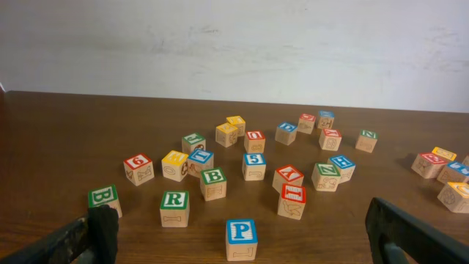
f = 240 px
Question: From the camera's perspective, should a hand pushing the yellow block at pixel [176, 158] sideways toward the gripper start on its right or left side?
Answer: left

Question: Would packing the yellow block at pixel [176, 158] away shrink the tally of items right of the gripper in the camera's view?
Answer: no

